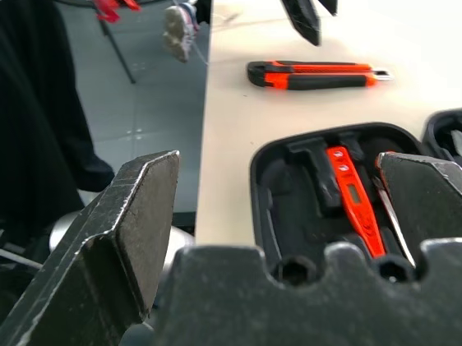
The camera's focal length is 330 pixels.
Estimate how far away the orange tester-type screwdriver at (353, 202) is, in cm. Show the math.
Real size ≈ 1.8 cm
Endpoints: (344, 206), (367, 197)
Apparent size = sqrt((367 - 344)^2 + (206 - 197)^2) = 25 px
Depth = focal length * real size / apparent size = 330 * 1.8 / 25 = 23.8 cm
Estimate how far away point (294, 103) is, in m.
0.321
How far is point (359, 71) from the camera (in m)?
0.330
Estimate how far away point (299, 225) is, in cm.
24.0
